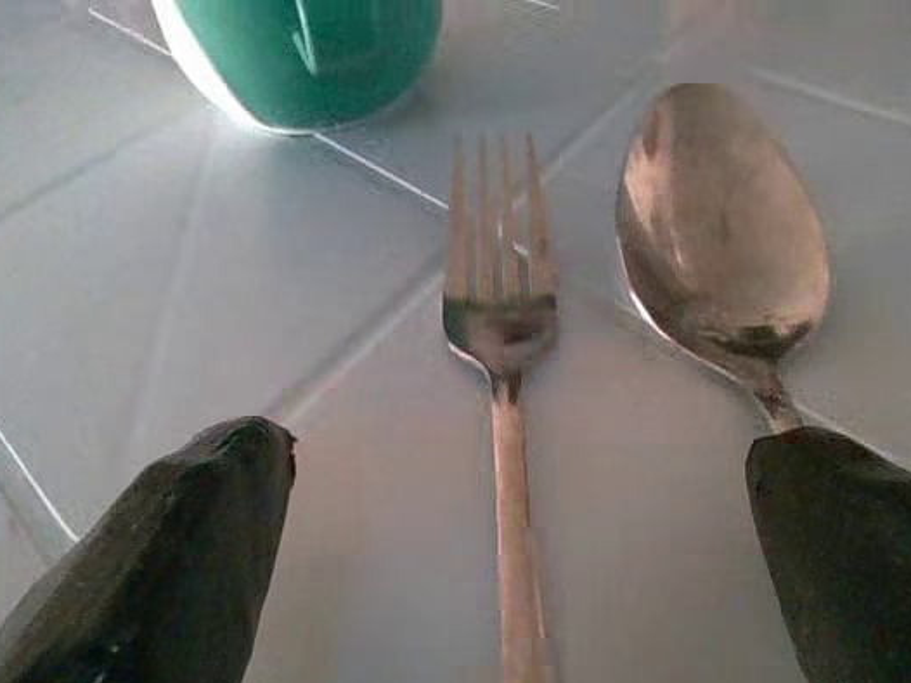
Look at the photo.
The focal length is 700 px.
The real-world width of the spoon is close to 3.8 centimetres.
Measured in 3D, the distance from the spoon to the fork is 4.7 centimetres.
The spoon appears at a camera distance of 13.3 centimetres.
